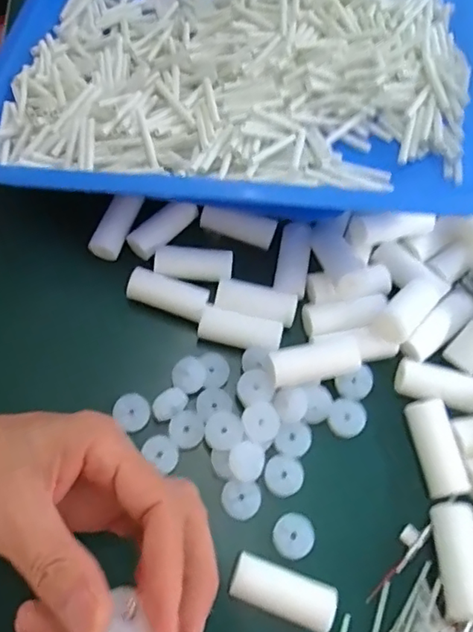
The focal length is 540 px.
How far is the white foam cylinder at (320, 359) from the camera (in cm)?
31.0
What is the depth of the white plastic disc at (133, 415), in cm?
32.1
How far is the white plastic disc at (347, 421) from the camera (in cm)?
31.8
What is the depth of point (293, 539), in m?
0.29
